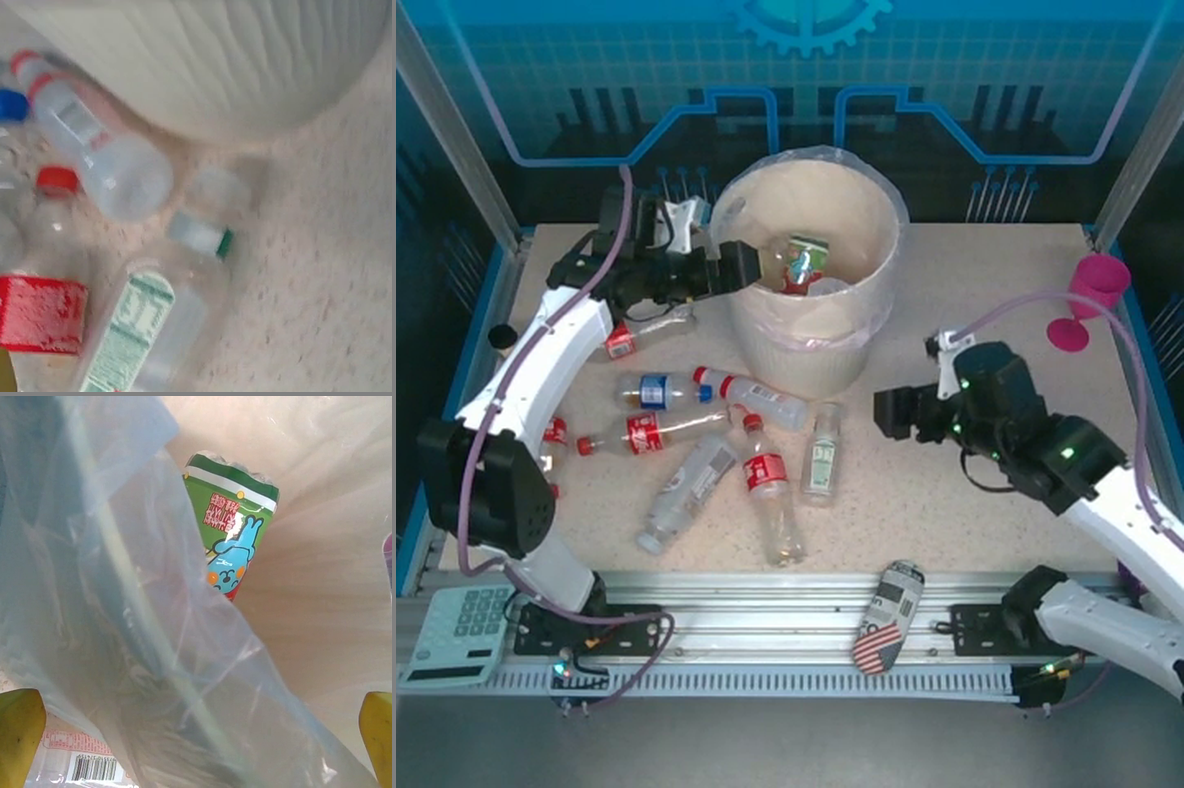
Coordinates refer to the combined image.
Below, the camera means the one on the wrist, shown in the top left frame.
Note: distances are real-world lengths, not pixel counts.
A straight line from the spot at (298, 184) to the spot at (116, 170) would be 11.8 cm long.
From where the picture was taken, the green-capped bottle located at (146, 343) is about 25.6 cm away.
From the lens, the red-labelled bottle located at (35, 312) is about 29.0 cm away.
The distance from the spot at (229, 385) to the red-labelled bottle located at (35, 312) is 12.5 cm.
